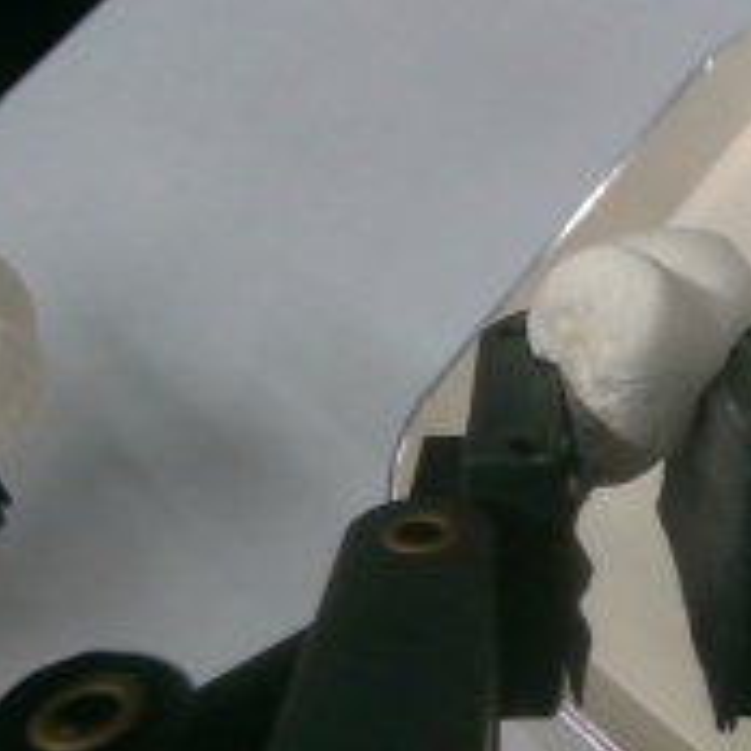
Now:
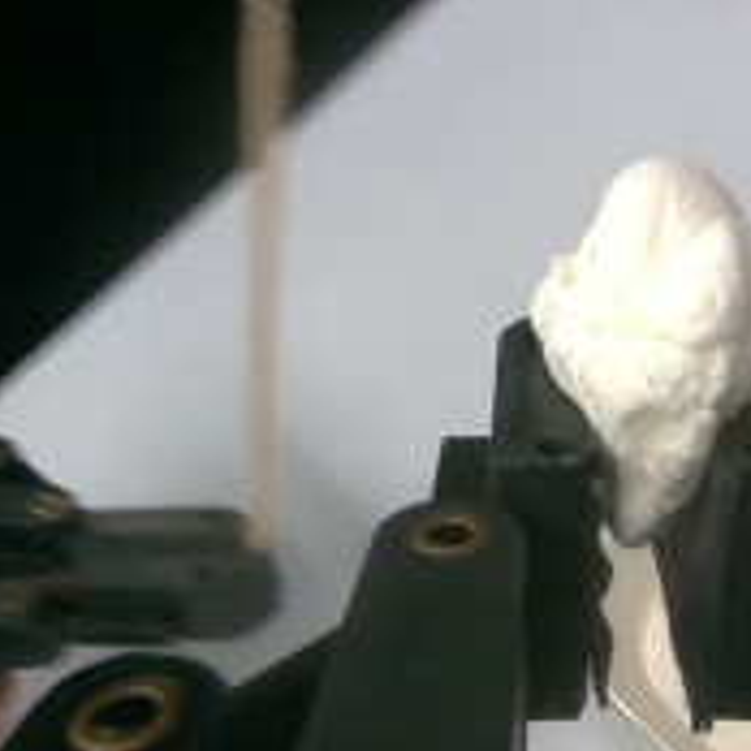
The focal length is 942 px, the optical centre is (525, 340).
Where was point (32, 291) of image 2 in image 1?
out of view
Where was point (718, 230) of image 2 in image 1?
moved
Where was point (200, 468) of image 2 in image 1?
out of view
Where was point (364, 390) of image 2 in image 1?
[173, 264]
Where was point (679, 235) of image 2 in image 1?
moved
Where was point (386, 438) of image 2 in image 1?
[194, 313]
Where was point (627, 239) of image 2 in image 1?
moved
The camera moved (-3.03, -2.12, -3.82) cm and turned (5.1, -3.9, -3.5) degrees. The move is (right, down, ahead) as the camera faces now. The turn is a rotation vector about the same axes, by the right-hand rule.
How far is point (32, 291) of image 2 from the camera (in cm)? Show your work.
In image 1: out of view, so can't triangulate
Depth ≈ 96.7 cm
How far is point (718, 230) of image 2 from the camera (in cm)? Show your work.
In image 1: it moved, so can't triangulate
Depth ≈ 8.7 cm
